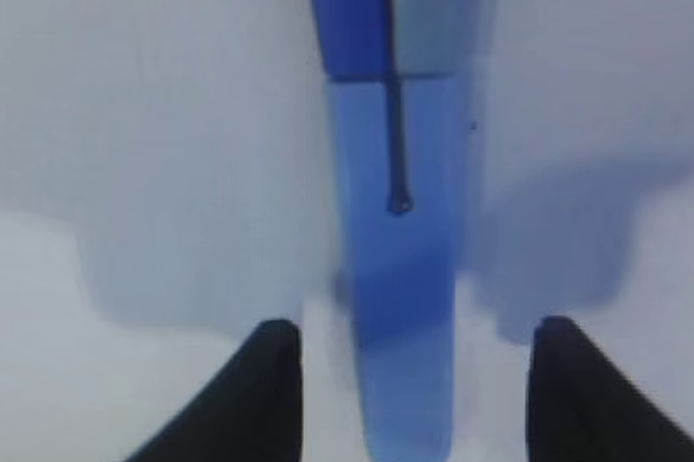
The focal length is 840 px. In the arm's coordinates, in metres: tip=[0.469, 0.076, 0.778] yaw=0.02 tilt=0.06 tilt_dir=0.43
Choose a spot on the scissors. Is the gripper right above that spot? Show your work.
Scissors: at (393, 116)
Where the gripper would land: (414, 348)
Offset right in the image ≈ -0.003 m
Offset up in the image ≈ 0.037 m
Image right, in the arm's axes = (cos(yaw), sin(yaw)) = (cos(0.02), sin(0.02)) = (1.000, 0.020)
Image up, in the arm's axes = (-sin(yaw), cos(yaw)) = (-0.020, 1.000)
Move = offset right × image right + offset up × image up = -0.003 × (1.000, 0.020) + 0.037 × (-0.020, 1.000) = (-0.004, 0.037) m
New position = tip + move = (0.469, 0.076) + (-0.004, 0.037) = (0.465, 0.113) m
Length of the move = √((-0.004)² + 0.037²) = 0.037 m
Lined up (within 0.02 m)? 0.037 ≥ 0.02, so no
